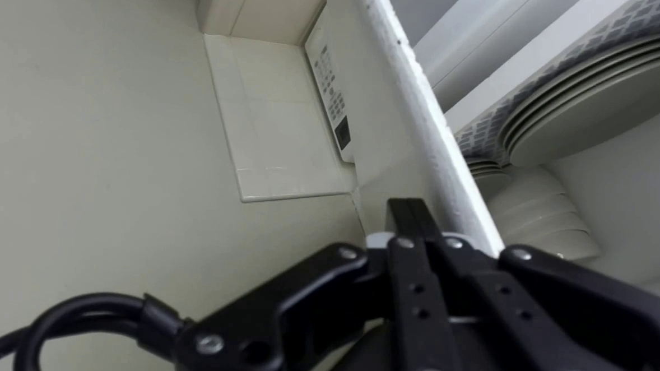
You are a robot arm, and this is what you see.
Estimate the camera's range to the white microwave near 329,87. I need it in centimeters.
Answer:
That's 81.1 centimeters.
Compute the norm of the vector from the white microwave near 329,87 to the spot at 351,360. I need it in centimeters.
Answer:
Looks like 76.2 centimeters.
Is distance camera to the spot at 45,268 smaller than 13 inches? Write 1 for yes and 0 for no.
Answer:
0
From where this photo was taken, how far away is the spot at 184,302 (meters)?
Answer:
0.562 meters or so.
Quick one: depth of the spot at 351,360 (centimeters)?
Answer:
Estimated at 8.5 centimeters.
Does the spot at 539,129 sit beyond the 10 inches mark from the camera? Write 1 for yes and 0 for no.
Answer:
1
